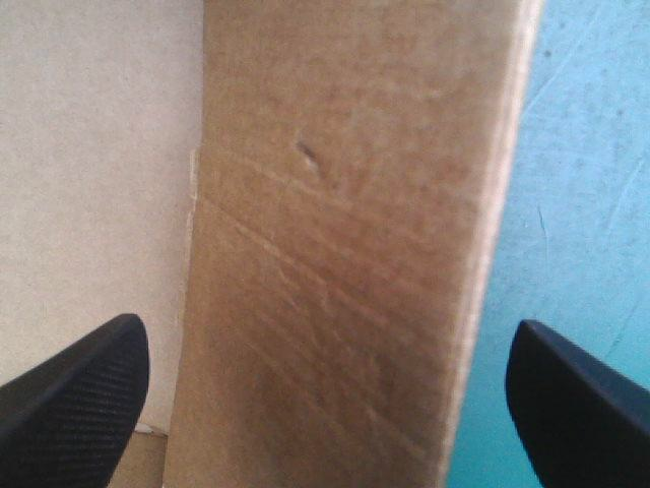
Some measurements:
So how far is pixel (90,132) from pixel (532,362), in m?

0.157 meters.

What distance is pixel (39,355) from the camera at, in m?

0.199 meters.

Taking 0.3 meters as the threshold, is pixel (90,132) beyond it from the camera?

No.

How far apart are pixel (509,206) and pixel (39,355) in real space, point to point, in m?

0.187 meters.

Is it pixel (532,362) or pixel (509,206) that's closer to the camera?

Pixel (532,362).

